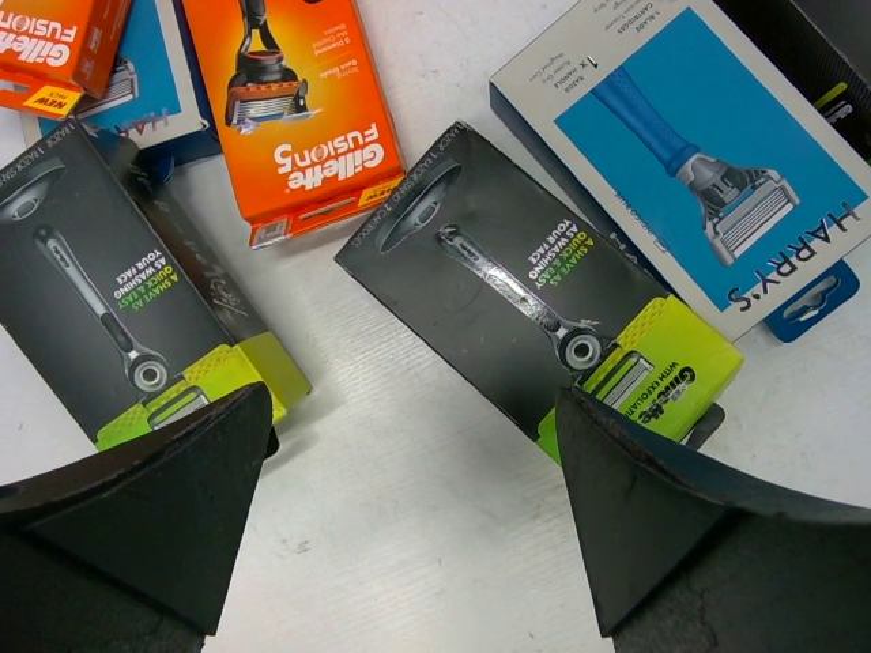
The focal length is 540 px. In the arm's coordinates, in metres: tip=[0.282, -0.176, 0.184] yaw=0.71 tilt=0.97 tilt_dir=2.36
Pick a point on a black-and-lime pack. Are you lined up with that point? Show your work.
Black-and-lime pack: pixel (524, 298)
Spot straight below the gripper: (460, 384)
Error right in the picture ≈ 0.035 m
Error up in the picture ≈ 0.042 m
Picture right, in the arm's axes = (cos(yaw), sin(yaw)) = (cos(0.71), sin(0.71)) = (0.758, 0.652)
Picture up, in the arm's axes = (-sin(yaw), cos(yaw)) = (-0.652, 0.758)
Move = error right × picture right + error up × picture up = 0.035 × (0.758, 0.652) + 0.042 × (-0.652, 0.758) = (-0.001, 0.055) m
Target = tip + move = (0.282, -0.176) + (-0.001, 0.055) = (0.281, -0.121) m
Distance to move = √((-0.001)² + 0.055²) = 0.055 m
Lined up (within 0.02 m)? 0.055 ≥ 0.02, so no
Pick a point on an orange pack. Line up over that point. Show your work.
Orange pack: pixel (297, 102)
Spot straight below the gripper: (460, 384)
Error right in the picture ≈ -0.094 m
Error up in the picture ≈ 0.164 m
Picture right, in the arm's axes = (cos(yaw), sin(yaw)) = (cos(0.71), sin(0.71)) = (0.758, 0.652)
Picture up, in the arm's axes = (-sin(yaw), cos(yaw)) = (-0.652, 0.758)
Move = error right × picture right + error up × picture up = -0.094 × (0.758, 0.652) + 0.164 × (-0.652, 0.758) = (-0.178, 0.063) m
Target = tip + move = (0.282, -0.176) + (-0.178, 0.063) = (0.104, -0.113) m
Distance to move = √((-0.178)² + 0.063²) = 0.189 m
Already lined up (within 0.02 m)? 0.189 ≥ 0.02, so no
